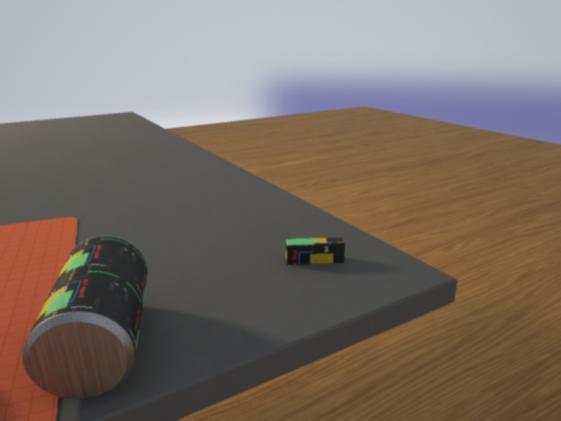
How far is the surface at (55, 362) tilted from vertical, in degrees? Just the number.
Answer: 0
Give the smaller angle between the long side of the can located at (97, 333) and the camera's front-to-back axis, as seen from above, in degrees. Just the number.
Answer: 11
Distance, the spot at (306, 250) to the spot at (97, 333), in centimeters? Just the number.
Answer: 23.7
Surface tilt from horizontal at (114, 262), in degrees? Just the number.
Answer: 28
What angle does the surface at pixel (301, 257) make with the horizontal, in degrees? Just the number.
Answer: 90
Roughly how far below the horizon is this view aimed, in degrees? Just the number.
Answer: 21
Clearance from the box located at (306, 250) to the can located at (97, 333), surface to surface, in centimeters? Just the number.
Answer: 14.0
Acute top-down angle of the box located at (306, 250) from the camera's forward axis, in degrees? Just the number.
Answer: 87
